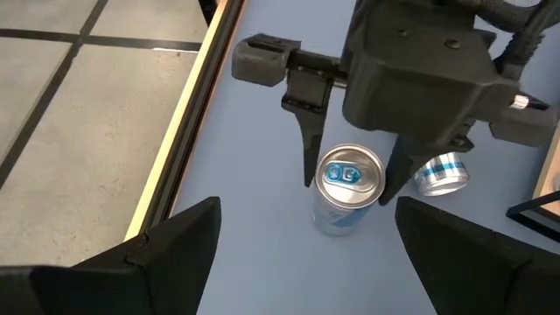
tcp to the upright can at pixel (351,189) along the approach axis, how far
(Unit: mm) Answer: 97 millimeters forward.
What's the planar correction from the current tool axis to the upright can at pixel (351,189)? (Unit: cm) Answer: It's 4.1 centimeters right and 3.8 centimeters down in the gripper's frame.
